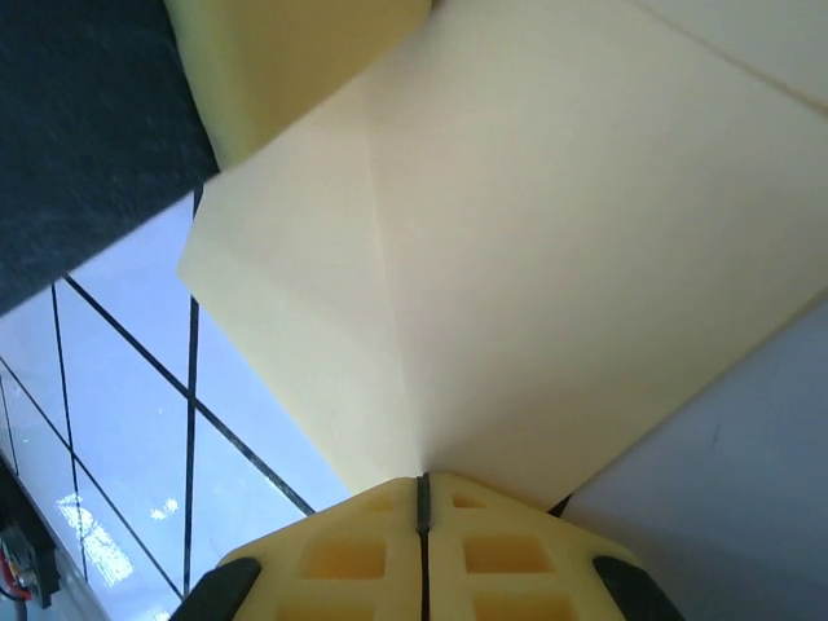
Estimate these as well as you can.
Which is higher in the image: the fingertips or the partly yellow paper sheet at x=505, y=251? The partly yellow paper sheet at x=505, y=251
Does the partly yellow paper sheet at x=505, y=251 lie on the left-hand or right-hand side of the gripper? Right
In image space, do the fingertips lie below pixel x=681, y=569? No
